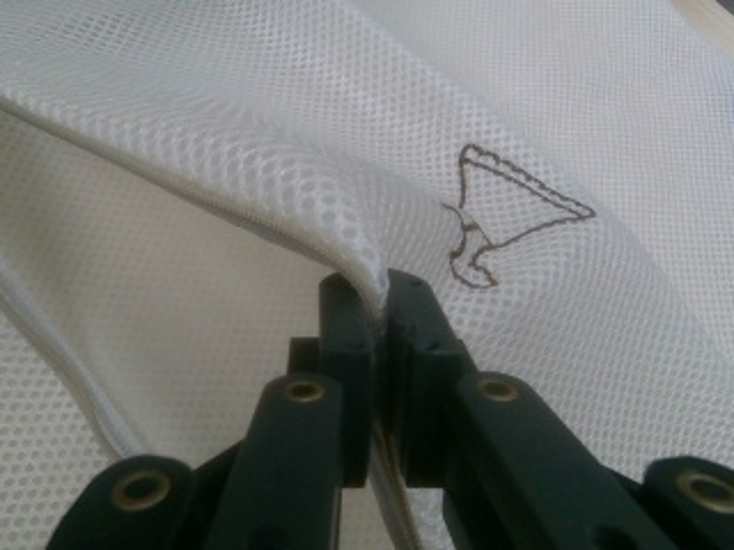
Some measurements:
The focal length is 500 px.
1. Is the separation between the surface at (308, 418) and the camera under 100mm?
yes
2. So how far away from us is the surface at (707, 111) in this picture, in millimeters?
310mm
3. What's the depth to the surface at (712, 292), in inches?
10.2in
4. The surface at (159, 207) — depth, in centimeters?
18.9cm
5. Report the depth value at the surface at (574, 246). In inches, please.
8.9in
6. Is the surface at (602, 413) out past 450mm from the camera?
no
